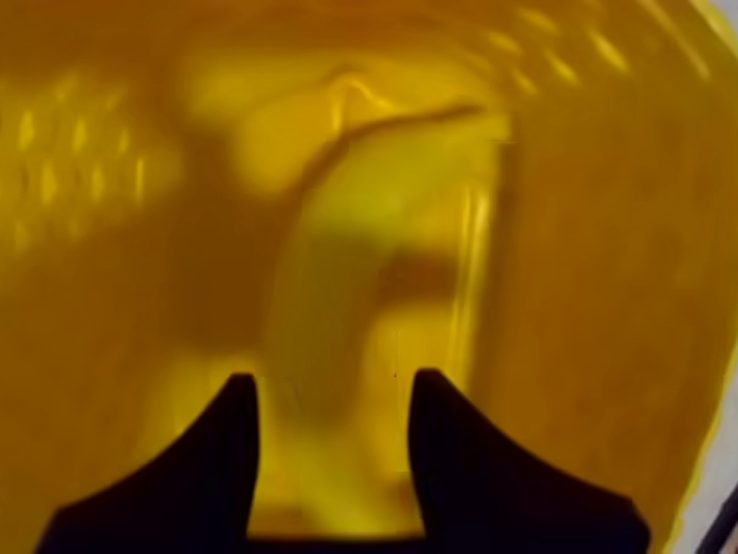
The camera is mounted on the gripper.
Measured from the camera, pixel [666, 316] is 20.9cm away.
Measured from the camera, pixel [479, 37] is 18.4cm away.
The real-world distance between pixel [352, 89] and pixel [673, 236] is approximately 13.6cm.
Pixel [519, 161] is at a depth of 19.3cm.
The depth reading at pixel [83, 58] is 18.0cm.
